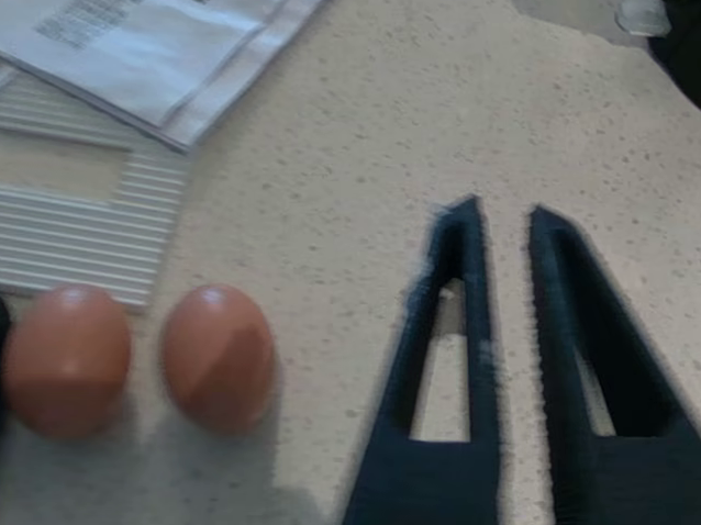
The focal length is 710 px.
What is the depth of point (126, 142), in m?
0.341
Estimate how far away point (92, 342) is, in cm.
26.8
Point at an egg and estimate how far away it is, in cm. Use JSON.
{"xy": [69, 337], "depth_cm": 26.4}
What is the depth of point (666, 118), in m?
0.395
